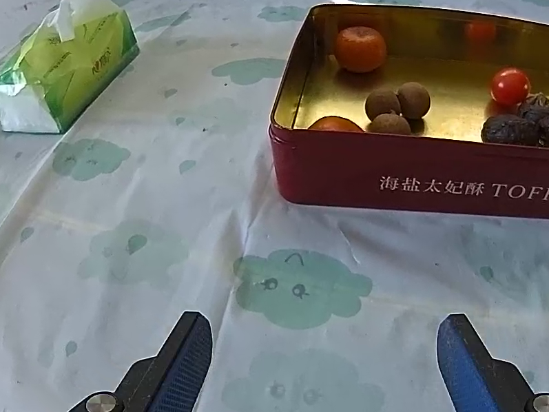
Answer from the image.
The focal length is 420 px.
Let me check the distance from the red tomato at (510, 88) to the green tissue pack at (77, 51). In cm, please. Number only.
35.7

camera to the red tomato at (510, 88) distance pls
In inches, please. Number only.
11.2

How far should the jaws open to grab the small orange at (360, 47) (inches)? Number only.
1.6

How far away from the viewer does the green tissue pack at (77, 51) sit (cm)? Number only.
30.7

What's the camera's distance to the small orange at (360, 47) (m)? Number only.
0.315

